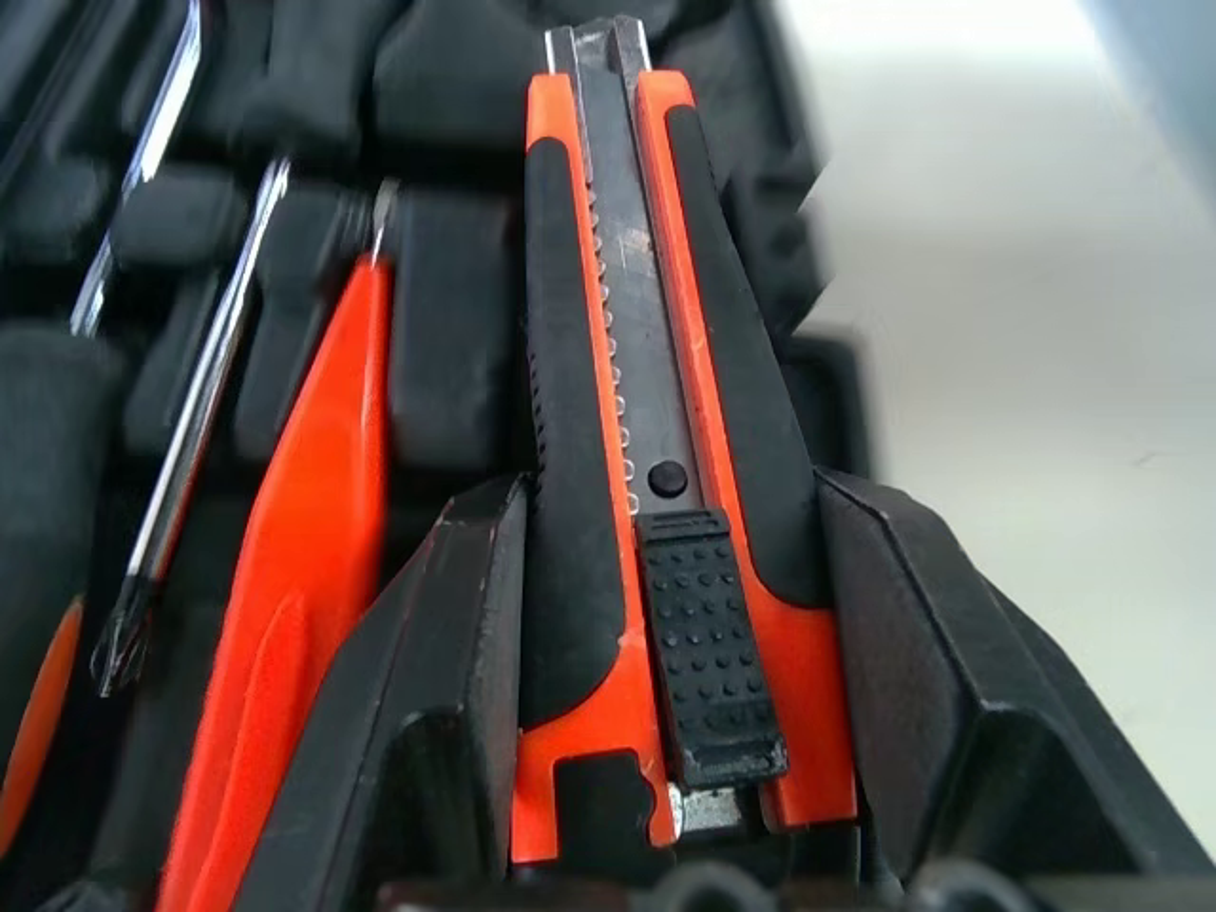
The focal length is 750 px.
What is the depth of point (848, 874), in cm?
7.9
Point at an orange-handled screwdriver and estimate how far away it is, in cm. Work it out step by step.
Pixel: (310, 551)
Opposite edges: (246, 539), (375, 571)
Span in pixels = sqrt((375 - 246)**2 + (571 - 539)**2) = 133 px
Real span ~ 1.6 cm
Depth = focal length * real span / span in pixels = 750 * 1.6 / 133 = 9.0 cm
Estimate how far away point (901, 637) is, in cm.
7.0
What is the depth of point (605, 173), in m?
0.132
